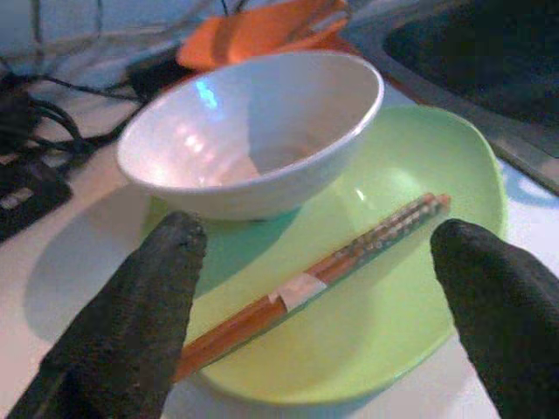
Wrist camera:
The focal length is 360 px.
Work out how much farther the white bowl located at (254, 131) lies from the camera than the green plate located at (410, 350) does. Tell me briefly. The white bowl located at (254, 131) is farther by 0.118 meters.
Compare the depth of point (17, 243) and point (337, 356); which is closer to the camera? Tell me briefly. Going with point (337, 356).
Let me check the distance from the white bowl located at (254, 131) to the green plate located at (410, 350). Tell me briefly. Approximately 0.181 meters.
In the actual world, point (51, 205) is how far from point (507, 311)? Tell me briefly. About 0.338 meters apart.
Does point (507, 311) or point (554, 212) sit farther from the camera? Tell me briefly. The more distant is point (554, 212).
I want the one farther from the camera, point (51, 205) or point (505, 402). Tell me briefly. Point (51, 205) sits farther back.
